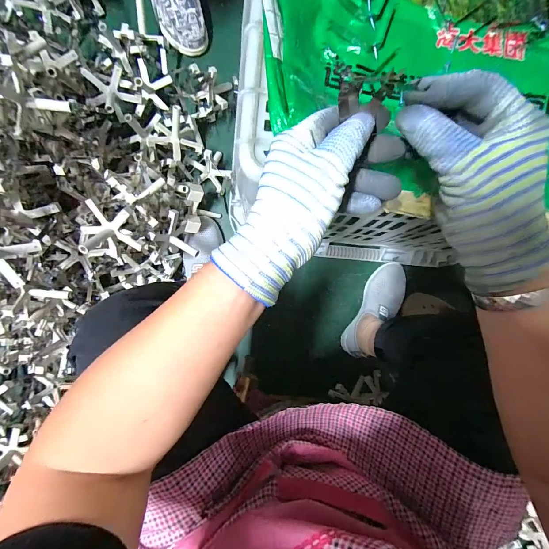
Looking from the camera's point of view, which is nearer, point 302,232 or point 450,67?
point 302,232

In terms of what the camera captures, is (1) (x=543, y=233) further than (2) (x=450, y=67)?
No

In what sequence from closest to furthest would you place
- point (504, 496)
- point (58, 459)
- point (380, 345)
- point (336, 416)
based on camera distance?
point (58, 459) < point (504, 496) < point (336, 416) < point (380, 345)

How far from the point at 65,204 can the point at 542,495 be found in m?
0.800

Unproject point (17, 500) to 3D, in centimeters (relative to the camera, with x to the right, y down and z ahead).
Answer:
(-15.3, 13.5, 17.3)

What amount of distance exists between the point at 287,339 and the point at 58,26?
2.799 ft

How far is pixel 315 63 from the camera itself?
0.953 feet

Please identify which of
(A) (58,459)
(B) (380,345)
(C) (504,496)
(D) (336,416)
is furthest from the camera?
(B) (380,345)

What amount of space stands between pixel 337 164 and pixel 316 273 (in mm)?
525

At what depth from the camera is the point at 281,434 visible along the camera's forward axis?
37.1cm

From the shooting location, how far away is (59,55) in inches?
23.58

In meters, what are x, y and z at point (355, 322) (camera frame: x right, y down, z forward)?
(0.186, 0.111, 0.667)

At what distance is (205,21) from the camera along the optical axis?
651 mm

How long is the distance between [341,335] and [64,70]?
812 millimetres

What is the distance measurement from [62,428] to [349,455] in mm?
310

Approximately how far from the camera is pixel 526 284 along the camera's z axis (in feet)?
0.648

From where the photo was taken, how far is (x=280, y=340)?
2.443 ft

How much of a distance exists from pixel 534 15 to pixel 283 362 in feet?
2.327

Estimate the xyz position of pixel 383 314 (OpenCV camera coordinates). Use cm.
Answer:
(23.3, 8.5, 62.4)

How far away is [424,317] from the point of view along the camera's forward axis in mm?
488

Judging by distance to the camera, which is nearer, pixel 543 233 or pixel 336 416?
pixel 543 233

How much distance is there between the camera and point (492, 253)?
203 millimetres

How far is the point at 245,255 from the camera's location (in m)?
0.188
